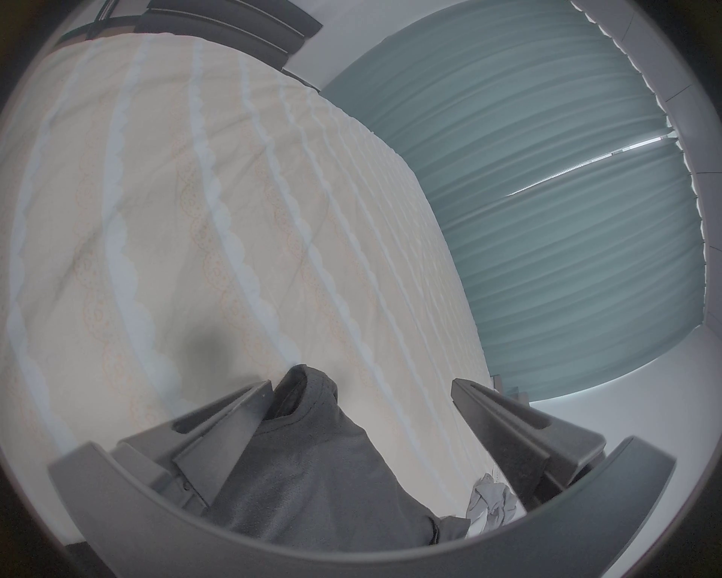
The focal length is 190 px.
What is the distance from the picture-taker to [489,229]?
43.14 inches

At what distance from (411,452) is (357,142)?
1.981 ft

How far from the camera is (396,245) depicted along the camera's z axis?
0.369 meters

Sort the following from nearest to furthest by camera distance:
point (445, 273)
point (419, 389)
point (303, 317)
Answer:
point (303, 317), point (419, 389), point (445, 273)

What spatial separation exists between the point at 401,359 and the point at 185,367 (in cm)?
23.5

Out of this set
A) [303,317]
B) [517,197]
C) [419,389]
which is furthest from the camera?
[517,197]

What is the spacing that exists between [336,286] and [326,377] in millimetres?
92

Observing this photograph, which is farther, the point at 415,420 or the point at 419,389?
the point at 419,389

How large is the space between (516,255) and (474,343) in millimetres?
735

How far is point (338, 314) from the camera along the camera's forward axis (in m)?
0.189

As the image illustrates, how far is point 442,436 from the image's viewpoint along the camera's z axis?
0.284 metres

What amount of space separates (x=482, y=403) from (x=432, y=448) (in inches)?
11.04

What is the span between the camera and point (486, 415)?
0.062m

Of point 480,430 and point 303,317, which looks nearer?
point 480,430

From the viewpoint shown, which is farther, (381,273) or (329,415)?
(381,273)

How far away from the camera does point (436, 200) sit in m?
1.206

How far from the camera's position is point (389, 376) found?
0.220m

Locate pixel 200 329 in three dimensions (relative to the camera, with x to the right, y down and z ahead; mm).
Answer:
(-91, 23, 92)

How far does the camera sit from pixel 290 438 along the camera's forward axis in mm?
95

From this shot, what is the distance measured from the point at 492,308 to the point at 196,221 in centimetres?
154.8

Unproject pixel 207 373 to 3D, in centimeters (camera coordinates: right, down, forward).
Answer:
(-8.5, 4.7, 8.7)

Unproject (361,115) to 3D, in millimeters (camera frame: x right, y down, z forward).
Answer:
(21, -1400, 1250)

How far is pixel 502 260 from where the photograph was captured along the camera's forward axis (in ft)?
3.631
